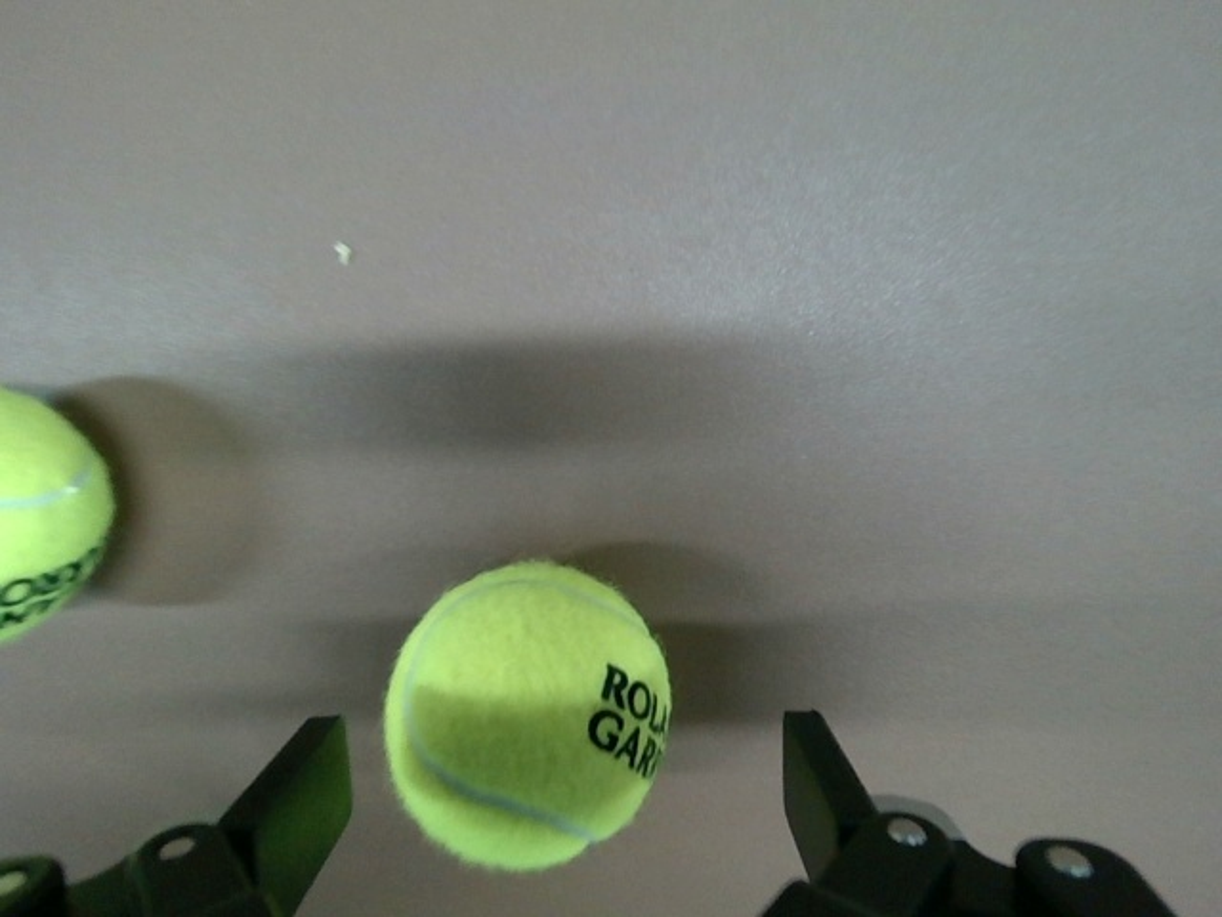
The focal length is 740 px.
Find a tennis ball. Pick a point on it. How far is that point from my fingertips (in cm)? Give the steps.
Where the fingertips would meet: at (566, 730), depth ≈ 16.4 cm
Tennis ball: at (527, 698), depth ≈ 15.6 cm
Ahead = object depth - fingertip depth = 15.6 - 16.4 = -0.8 cm
Right of the fingertips ≈ -0.8 cm
Down from the fingertips ≈ -1.0 cm
Distance = √(ahead² + right² + down²) = √((-0.8)² + (-0.8)² + (-1.0)²) = 1.5 cm
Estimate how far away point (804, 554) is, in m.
0.201
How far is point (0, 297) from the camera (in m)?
0.206
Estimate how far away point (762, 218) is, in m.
0.187
